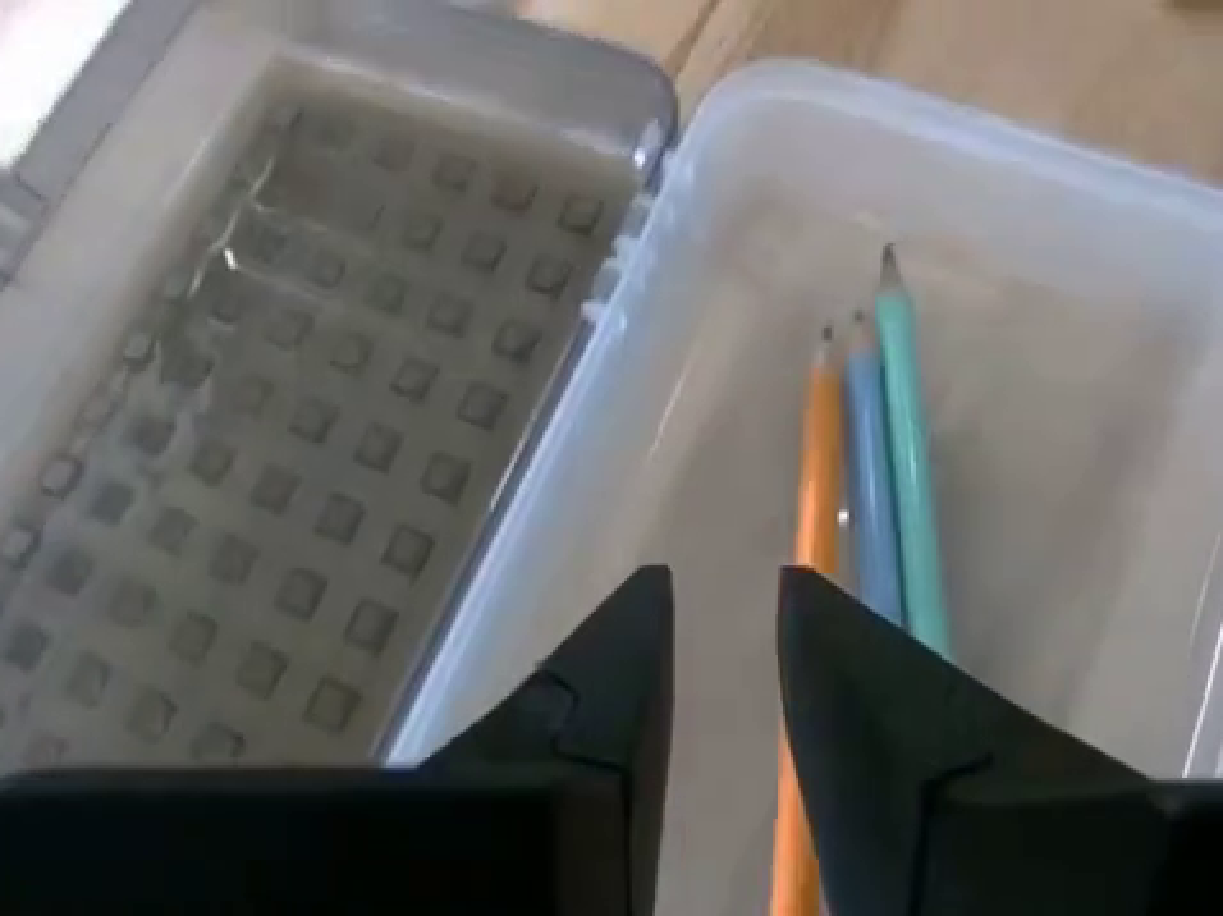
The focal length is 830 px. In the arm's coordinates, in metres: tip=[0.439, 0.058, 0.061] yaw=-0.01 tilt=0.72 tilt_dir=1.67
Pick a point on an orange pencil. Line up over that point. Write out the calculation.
Orange pencil: at (817, 546)
Where the gripper would land: (742, 666)
Offset right in the image ≈ 0.015 m
Offset up in the image ≈ 0.021 m
Image right, in the arm's axes = (cos(yaw), sin(yaw)) = (cos(-0.01), sin(-0.01)) = (1.000, -0.010)
Image up, in the arm's axes = (-sin(yaw), cos(yaw)) = (0.010, 1.000)
Move = offset right × image right + offset up × image up = 0.015 × (1.000, -0.010) + 0.021 × (0.010, 1.000) = (0.015, 0.021) m
New position = tip + move = (0.439, 0.058) + (0.015, 0.021) = (0.454, 0.079) m
Distance to move = √(0.015² + 0.021²) = 0.026 m
Already lined up (within 0.02 m)? 0.026 ≥ 0.02, so no
